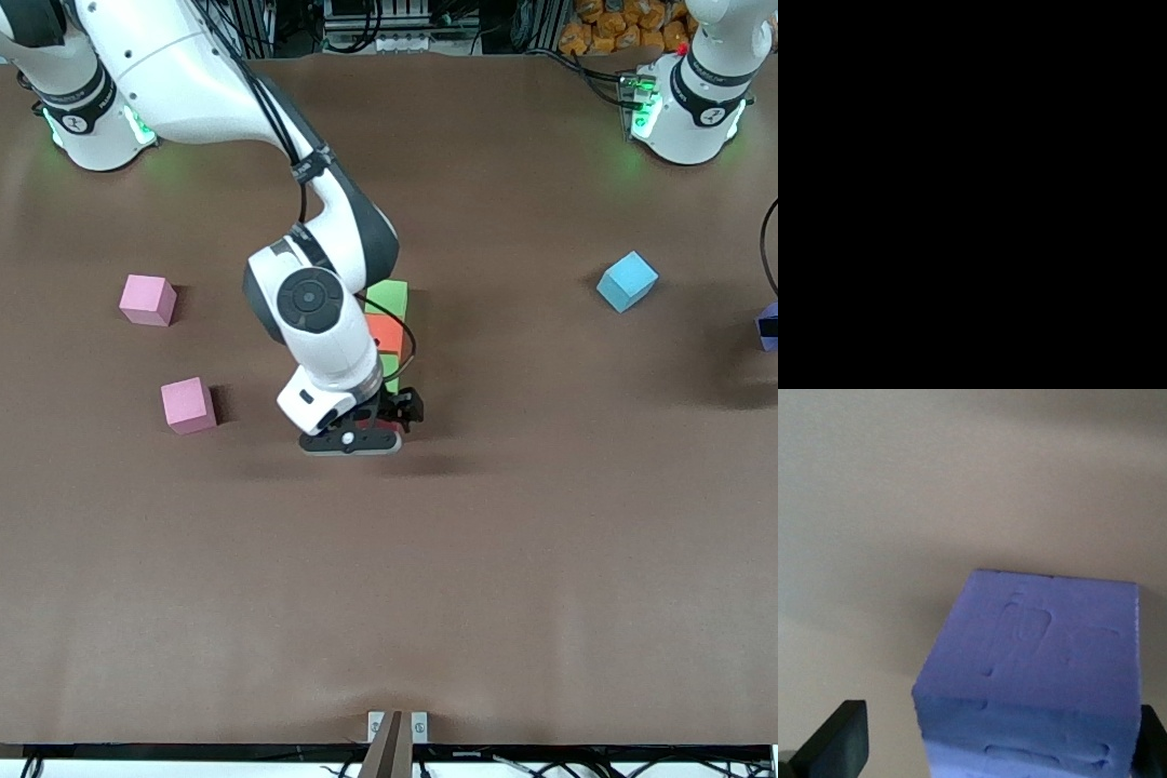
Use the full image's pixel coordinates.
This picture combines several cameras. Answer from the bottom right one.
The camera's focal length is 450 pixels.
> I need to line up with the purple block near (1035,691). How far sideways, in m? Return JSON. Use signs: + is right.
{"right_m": 0.013}
